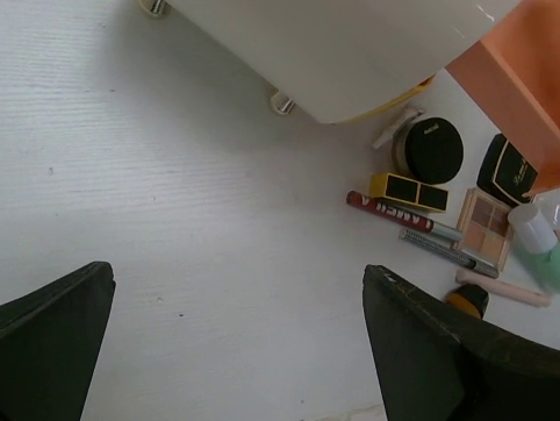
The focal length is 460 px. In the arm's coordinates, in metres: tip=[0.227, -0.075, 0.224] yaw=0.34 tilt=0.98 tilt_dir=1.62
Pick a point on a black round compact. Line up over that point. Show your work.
Black round compact: at (426, 148)
Spot straight below the gripper: (135, 253)
Error right in the image ≈ 0.254 m
Error up in the image ≈ 0.094 m
Image right, in the arm's axes = (cos(yaw), sin(yaw)) = (cos(0.34), sin(0.34)) = (0.943, 0.333)
Image up, in the arm's axes = (-sin(yaw), cos(yaw)) = (-0.333, 0.943)
Move = error right · image right + error up · image up = 0.254 · (0.943, 0.333) + 0.094 · (-0.333, 0.943) = (0.208, 0.173) m
Target = tip + move = (0.227, -0.075) + (0.208, 0.173) = (0.435, 0.098) m
Distance to move = √(0.208² + 0.173²) = 0.271 m
Lined up to begin with (within 0.02 m)? 0.271 ≥ 0.02, so no
